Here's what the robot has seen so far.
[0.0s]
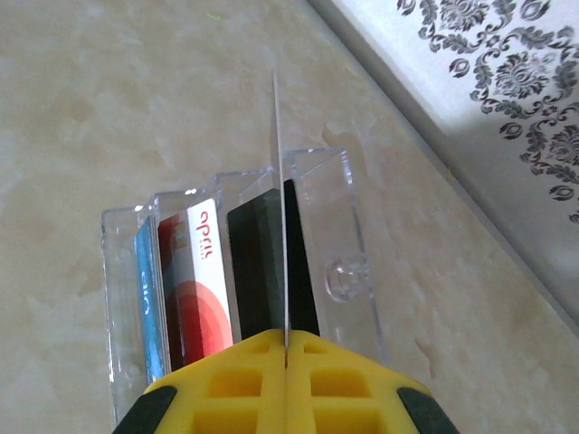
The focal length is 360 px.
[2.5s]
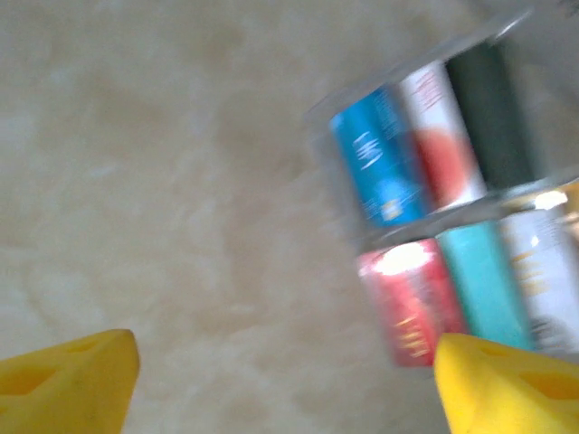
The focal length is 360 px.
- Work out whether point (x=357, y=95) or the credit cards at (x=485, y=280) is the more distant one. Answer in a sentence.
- Out of point (x=357, y=95) and the credit cards at (x=485, y=280), the one further from the camera is point (x=357, y=95).
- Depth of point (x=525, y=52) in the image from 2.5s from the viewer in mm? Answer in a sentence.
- The distance from the camera to point (x=525, y=52) in the image from 2.5s is 356 millimeters.
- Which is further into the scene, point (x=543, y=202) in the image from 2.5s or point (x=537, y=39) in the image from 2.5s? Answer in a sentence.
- Between point (x=537, y=39) in the image from 2.5s and point (x=543, y=202) in the image from 2.5s, the one that lies farther from the camera is point (x=537, y=39) in the image from 2.5s.
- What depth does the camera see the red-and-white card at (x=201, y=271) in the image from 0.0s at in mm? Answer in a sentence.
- The estimated depth of the red-and-white card at (x=201, y=271) in the image from 0.0s from the camera is 146 millimeters.
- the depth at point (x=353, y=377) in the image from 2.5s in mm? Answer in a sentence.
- Along the camera's viewing axis, point (x=353, y=377) in the image from 2.5s is 247 millimeters out.
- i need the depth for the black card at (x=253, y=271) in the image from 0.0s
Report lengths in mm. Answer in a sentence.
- The black card at (x=253, y=271) in the image from 0.0s lies at roughly 140 millimeters from the camera.
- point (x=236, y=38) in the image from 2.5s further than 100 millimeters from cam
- yes
